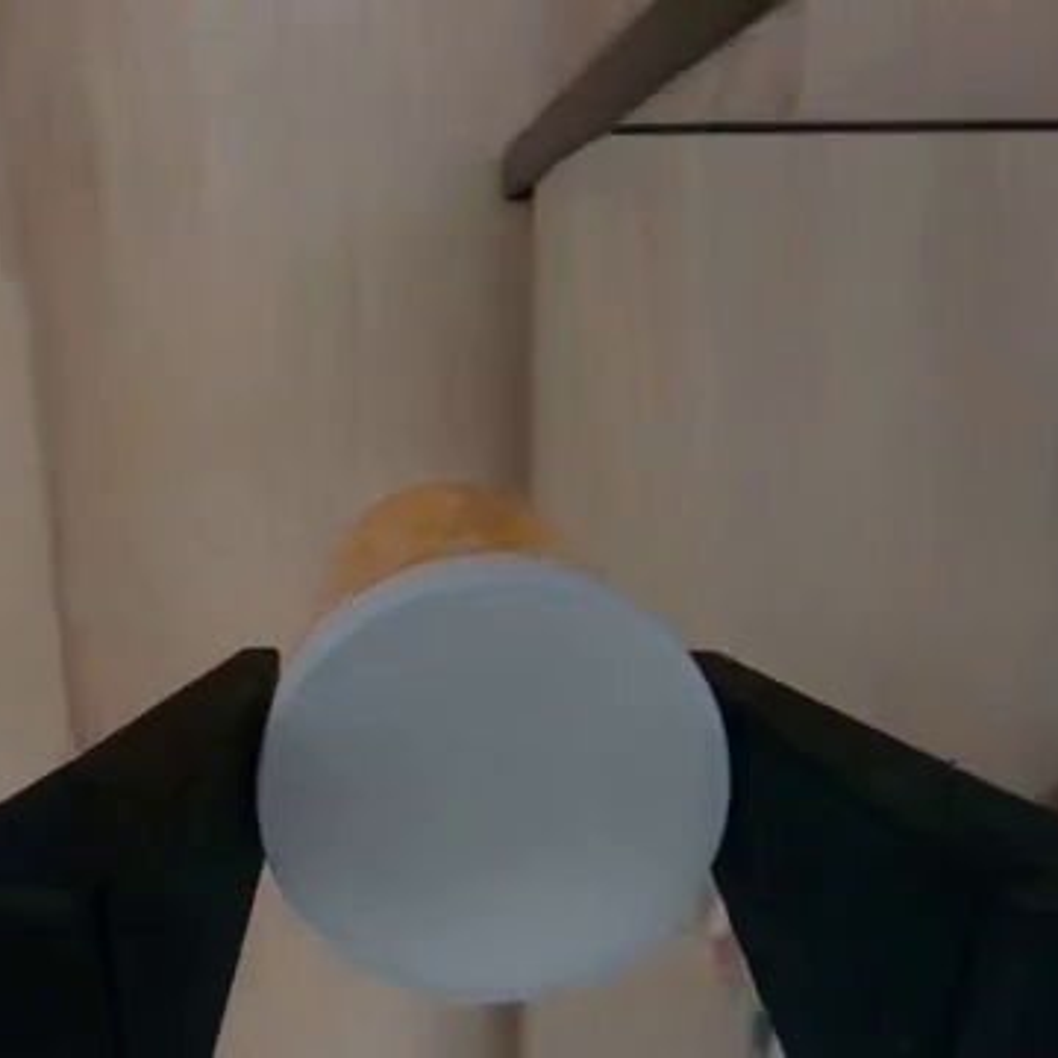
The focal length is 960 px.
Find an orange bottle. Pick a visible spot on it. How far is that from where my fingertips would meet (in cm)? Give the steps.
Where the fingertips would meet: at (494, 705), depth: about 11.0 cm
Orange bottle: at (489, 771), depth: about 8.7 cm
Forward = object depth - fingertip depth = 8.7 - 11.0 = -2.3 cm
Right of the fingertips: about -0.2 cm
Down from the fingertips: about 0.2 cm
Distance = sqrt(forward^2 + right^2 + down^2) = sqrt((-2.3)^2 + (-0.2)^2 + 0.2^2) = 2.3 cm
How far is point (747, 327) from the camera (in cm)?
19.0
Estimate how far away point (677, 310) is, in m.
0.189
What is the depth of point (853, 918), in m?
0.074
